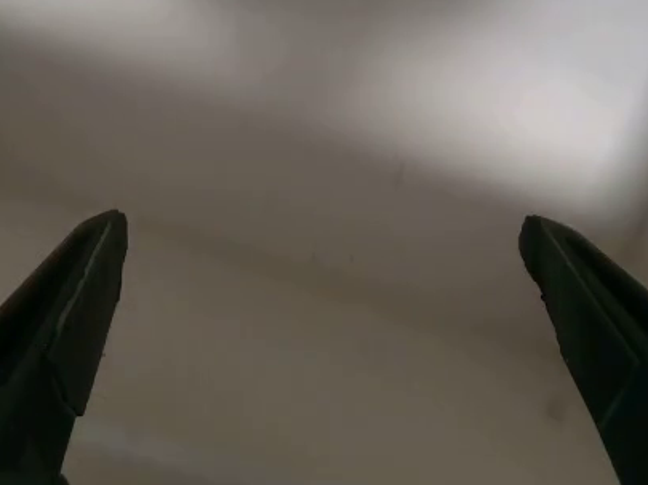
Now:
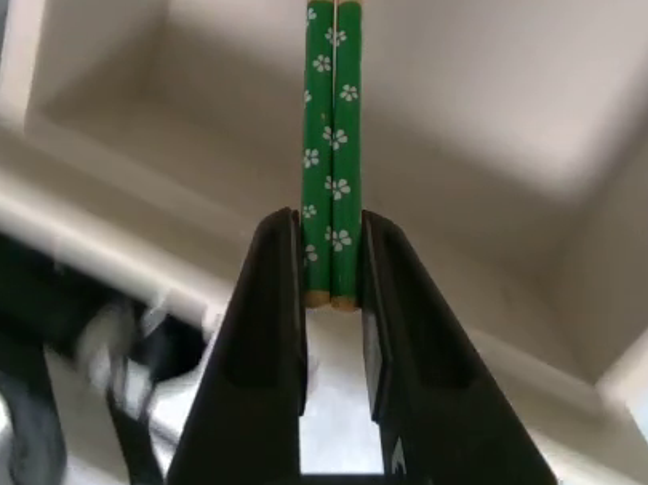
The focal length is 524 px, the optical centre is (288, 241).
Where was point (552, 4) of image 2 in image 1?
[469, 134]
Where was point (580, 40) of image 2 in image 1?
[514, 177]
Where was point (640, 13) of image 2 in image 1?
[591, 134]
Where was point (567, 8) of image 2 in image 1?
[490, 138]
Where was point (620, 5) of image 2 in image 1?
[561, 126]
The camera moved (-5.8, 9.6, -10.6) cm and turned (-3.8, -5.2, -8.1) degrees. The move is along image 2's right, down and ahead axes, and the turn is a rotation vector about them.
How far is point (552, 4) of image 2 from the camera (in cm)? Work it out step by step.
Match in image 1: (469, 134)
Lens distortion: small
Without the rotation = (469, 134) rotated by (3.8, 5.2, 8.1) degrees = (544, 124)
Parallax in y = 124 - 4 = 120 px
Pixels from centre = 124 - 241 = -117 px
Depth = (focal length * move down - pixels from centre * move ahead) / parallax = (524 * 9.6 - (-117) * (-10.6)) / 120 = (5030.4 - 1240.2) / 120 = 3790.2 / 120 = 31.6 cm
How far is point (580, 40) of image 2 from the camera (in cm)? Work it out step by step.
Match in image 1: (514, 177)
Lens distortion: small
Without the rotation = (514, 177) rotated by (3.8, 5.2, 8.1) degrees = (585, 176)
Parallax in y = 176 - 40 = 136 px
Pixels from centre = 176 - 241 = -65 px
Depth = (focal length * move down - pixels from centre * move ahead) / parallax = (524 * 9.6 - (-65) * (-10.6)) / 136 = (5030.4 - 689) / 136 = 4341.4 / 136 = 31.9 cm
